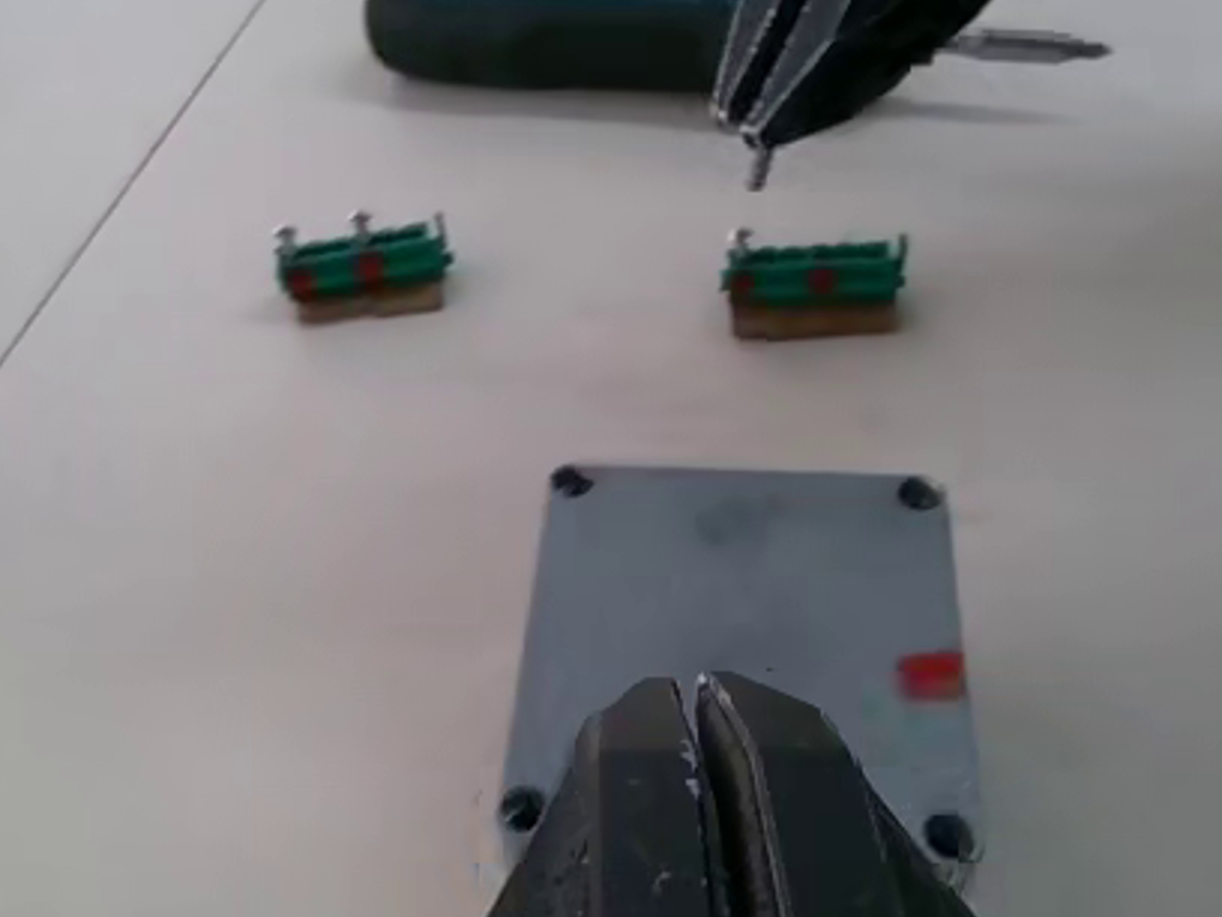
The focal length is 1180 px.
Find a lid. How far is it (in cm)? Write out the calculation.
Pixel: (741, 624)
Endpoints: (520, 662), (966, 683)
Apparent size = √((966 - 520)² + (683 - 662)²) = 446 px
True size ≈ 7.1 cm
Depth = focal length × true size / apparent size = 1180 × 7.1 / 446 = 18.8 cm
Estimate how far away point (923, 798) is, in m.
0.176
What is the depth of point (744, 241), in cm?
30.4
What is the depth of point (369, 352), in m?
0.322
